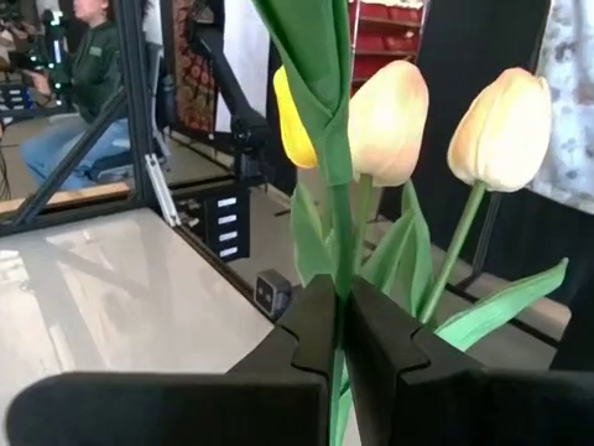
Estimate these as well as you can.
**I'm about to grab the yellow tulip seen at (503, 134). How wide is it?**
Approx. 3.2 centimetres.

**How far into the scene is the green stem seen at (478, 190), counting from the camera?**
Approx. 15.6 centimetres.

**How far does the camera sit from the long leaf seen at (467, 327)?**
Approx. 15.7 centimetres.

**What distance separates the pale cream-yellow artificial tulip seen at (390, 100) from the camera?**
Approx. 13.0 centimetres.

